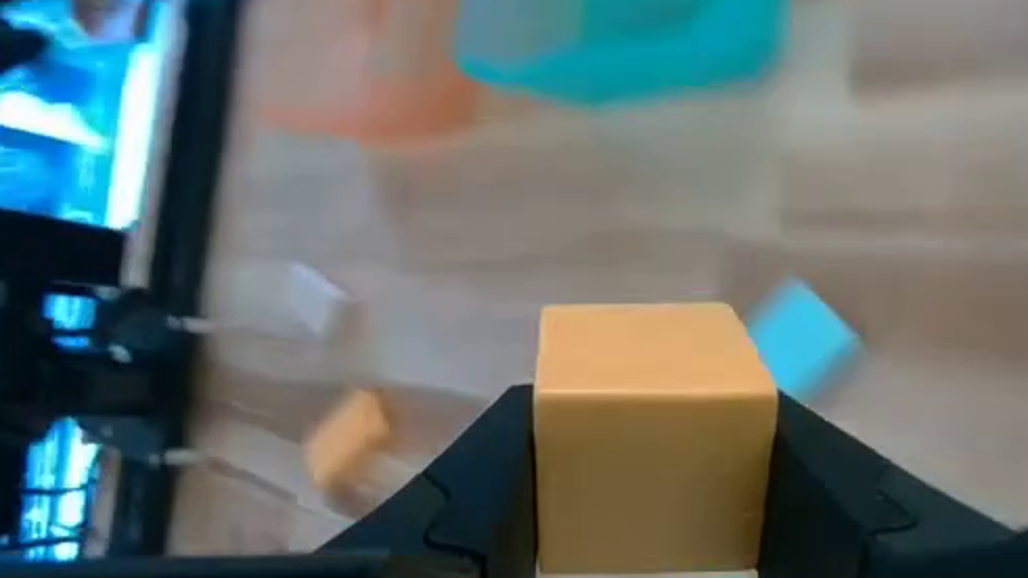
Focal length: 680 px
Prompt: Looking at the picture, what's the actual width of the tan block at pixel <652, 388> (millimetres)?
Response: 30

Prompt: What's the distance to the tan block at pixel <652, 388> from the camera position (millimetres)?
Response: 84

